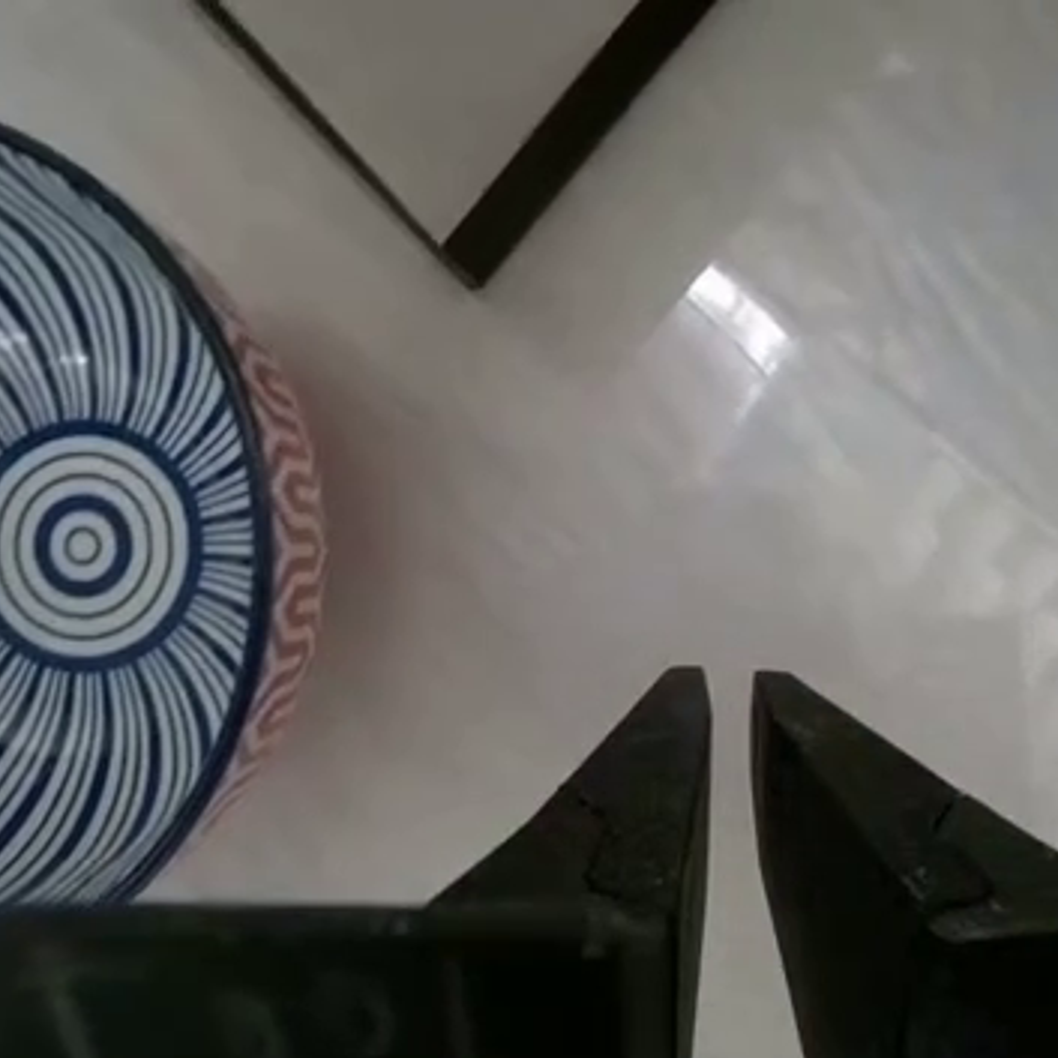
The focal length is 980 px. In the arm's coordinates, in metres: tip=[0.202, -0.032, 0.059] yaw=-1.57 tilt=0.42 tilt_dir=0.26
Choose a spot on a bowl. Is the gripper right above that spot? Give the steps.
Bowl: pixel (1, 496)
Spot straight below the gripper: (741, 662)
Offset right in the picture ≈ -0.139 m
Offset up in the picture ≈ 0.031 m
Picture right, in the arm's axes = (cos(yaw), sin(yaw)) = (cos(-1.57), sin(-1.57)) = (0.001, -1.000)
Picture up, in the arm's axes = (-sin(yaw), cos(yaw)) = (1.000, 0.001)
Move = offset right × picture right + offset up × picture up = -0.139 × (0.001, -1.000) + 0.031 × (1.000, 0.001) = (0.031, 0.139) m
Goal = tip + move = (0.202, -0.032) + (0.031, 0.139) = (0.233, 0.107) m
Length of the move = √(0.031² + 0.139²) = 0.142 m
Lined up (within 0.02 m)? 0.142 ≥ 0.02, so no
